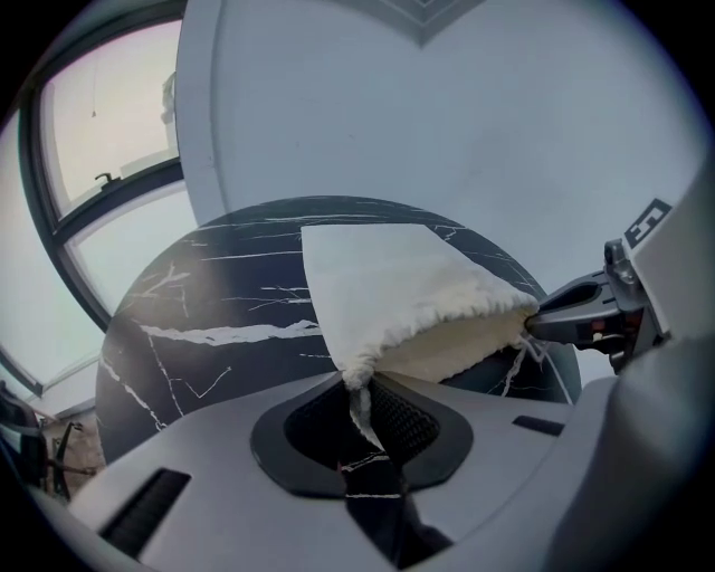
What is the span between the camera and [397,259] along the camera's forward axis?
21.1 cm

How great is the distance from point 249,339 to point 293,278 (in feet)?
0.29

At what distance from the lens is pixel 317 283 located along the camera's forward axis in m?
0.18

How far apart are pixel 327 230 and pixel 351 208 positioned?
0.22 metres

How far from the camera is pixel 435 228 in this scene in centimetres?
38.9

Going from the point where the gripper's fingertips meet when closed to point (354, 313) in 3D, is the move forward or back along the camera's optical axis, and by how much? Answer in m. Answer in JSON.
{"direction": "forward", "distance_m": 0.039}

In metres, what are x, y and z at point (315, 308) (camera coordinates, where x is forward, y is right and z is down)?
(0.161, -0.039, 0.021)

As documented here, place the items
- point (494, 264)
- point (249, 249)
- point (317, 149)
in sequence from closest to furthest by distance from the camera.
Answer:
point (249, 249) → point (494, 264) → point (317, 149)

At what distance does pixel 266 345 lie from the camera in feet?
0.42

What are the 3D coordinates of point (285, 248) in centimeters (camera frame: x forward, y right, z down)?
(25.5, -11.2, -6.2)

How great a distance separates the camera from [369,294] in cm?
16.2

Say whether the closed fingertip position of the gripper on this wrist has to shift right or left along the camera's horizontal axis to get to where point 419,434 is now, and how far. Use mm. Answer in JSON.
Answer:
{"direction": "right", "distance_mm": 19}

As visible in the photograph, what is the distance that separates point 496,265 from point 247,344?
41.6 centimetres

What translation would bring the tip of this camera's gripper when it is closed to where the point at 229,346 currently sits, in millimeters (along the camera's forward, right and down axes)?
(12, -117, -1)

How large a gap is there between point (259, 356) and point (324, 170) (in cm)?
74.9

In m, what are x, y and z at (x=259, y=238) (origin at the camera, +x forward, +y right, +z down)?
(0.279, -0.176, -0.090)

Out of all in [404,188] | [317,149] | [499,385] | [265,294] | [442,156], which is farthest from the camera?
[404,188]

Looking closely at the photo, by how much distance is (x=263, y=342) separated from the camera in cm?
13.1

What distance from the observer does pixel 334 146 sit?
582 millimetres

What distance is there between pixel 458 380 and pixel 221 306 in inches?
9.63

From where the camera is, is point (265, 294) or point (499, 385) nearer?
point (499, 385)

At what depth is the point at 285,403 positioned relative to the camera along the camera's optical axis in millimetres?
61

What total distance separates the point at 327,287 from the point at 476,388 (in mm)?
167

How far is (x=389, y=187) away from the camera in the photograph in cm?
86.8

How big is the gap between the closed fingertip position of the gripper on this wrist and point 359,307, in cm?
5.5

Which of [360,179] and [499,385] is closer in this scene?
[499,385]
